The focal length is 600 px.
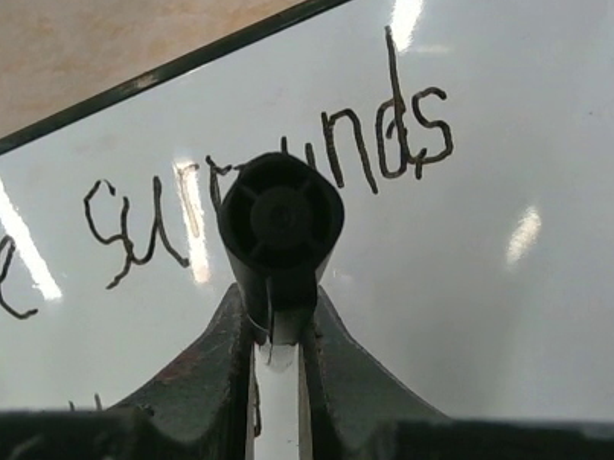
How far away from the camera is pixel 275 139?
0.21 metres

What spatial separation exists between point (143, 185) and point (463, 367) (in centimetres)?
13.8

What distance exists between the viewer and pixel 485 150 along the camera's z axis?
0.660 feet

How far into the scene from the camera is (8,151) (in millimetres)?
233

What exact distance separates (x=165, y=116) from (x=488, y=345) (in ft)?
0.47

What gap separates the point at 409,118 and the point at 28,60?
0.60m

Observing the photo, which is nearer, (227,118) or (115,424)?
(115,424)

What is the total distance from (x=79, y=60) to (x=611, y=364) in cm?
58.9

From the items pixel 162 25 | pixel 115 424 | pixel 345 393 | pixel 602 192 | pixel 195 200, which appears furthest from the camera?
pixel 162 25

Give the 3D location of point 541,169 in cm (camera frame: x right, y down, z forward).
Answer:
(7.8, -2.0, 20.0)

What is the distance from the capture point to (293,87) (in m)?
0.21

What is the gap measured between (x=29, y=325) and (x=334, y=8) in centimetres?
17.7

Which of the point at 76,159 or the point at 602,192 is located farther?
the point at 76,159

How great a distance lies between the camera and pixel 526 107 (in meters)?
0.20

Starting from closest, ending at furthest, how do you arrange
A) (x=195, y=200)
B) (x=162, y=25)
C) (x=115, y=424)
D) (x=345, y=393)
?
1. (x=115, y=424)
2. (x=345, y=393)
3. (x=195, y=200)
4. (x=162, y=25)

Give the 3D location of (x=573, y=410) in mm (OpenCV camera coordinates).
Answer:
(96, 65, 217)

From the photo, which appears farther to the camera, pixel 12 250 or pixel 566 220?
pixel 12 250

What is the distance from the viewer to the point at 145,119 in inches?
8.67

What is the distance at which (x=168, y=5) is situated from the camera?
24.06 inches

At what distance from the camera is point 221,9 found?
0.57 meters

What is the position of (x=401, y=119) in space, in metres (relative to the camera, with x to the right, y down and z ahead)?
(0.032, -0.038, 0.204)

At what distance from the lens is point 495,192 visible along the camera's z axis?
204mm

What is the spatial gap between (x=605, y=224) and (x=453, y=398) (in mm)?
82
